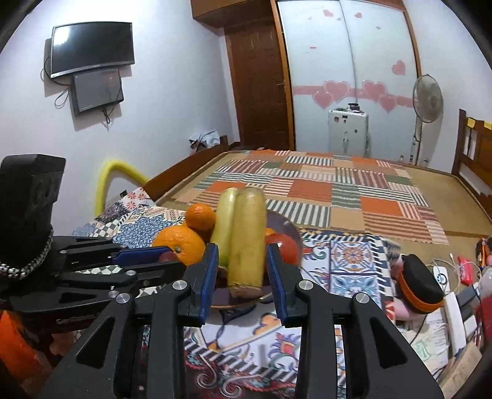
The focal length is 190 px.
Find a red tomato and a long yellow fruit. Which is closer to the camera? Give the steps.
Red tomato: at (289, 251), depth ≈ 19.2 cm
Long yellow fruit: at (246, 258), depth ≈ 16.7 cm
Depths: 16.7 < 19.2
Closer to the camera: long yellow fruit
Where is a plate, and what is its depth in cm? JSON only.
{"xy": [223, 300], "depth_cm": 18.4}
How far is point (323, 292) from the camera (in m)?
0.07
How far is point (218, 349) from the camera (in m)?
0.15
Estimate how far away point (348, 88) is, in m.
1.44
